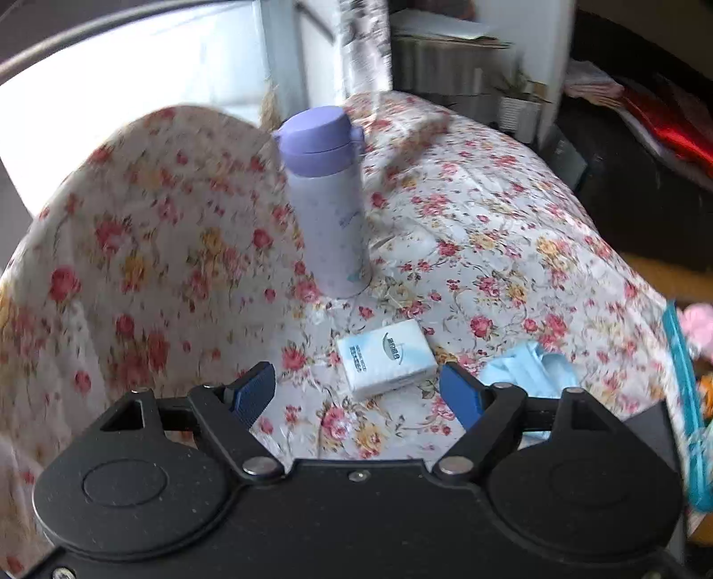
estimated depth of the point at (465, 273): 342 millimetres
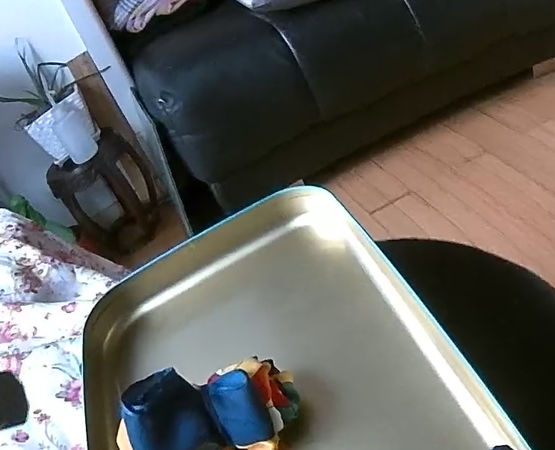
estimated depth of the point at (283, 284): 347 millimetres
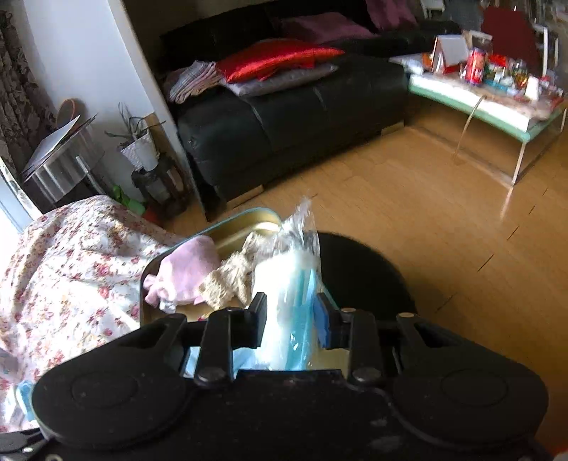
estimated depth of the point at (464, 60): 771 millimetres
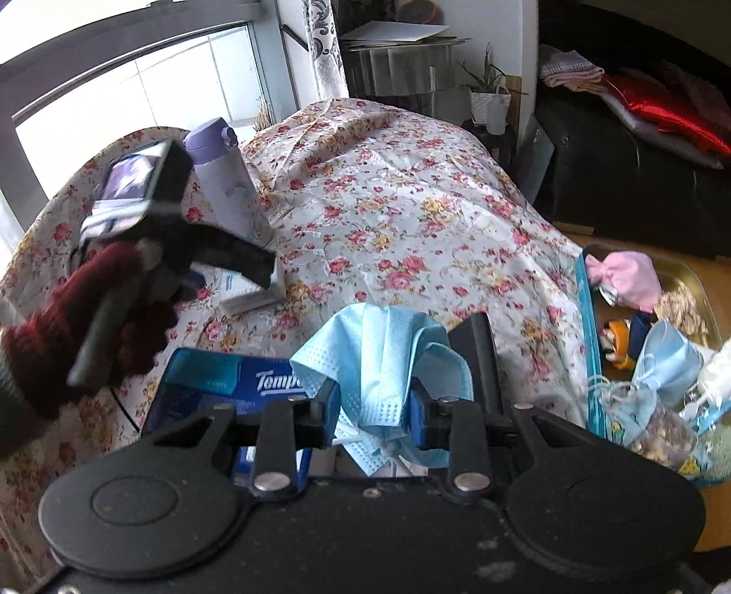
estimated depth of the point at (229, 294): 342 millimetres
